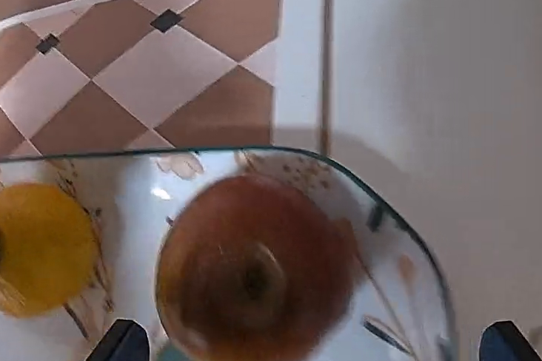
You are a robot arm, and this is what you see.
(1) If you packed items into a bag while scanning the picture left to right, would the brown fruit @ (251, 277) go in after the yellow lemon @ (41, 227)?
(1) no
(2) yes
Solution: 2
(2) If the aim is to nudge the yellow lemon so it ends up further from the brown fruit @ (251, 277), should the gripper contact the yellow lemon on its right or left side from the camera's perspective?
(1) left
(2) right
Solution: 2
